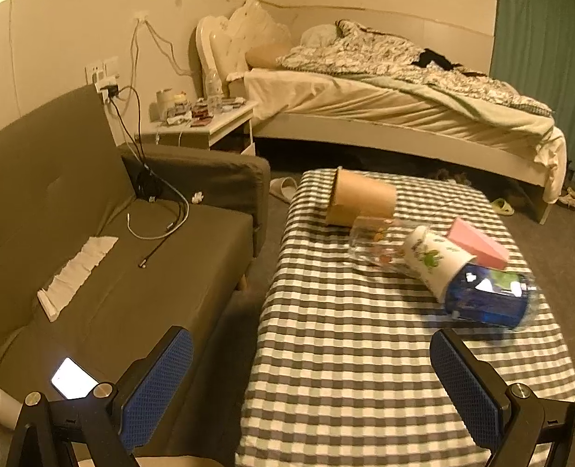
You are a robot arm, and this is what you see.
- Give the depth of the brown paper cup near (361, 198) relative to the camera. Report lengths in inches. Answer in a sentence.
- Seen from the camera, the brown paper cup near (361, 198) lies at a depth of 14.5 in.
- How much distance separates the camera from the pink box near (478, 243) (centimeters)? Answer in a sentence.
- In this image, the depth of the pink box near (478, 243) is roughly 31.3 cm.
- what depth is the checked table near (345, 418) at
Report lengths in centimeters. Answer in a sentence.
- Relative to the camera, the checked table near (345, 418) sits at a depth of 21.2 cm.
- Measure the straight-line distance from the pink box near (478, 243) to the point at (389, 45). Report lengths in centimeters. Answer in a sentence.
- A straight line from the pink box near (478, 243) to the point at (389, 45) would be 184.7 cm long.
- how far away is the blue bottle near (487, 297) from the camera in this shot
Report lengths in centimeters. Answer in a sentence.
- The camera sees the blue bottle near (487, 297) at a depth of 24.3 cm.
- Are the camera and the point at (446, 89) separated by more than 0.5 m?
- Yep.
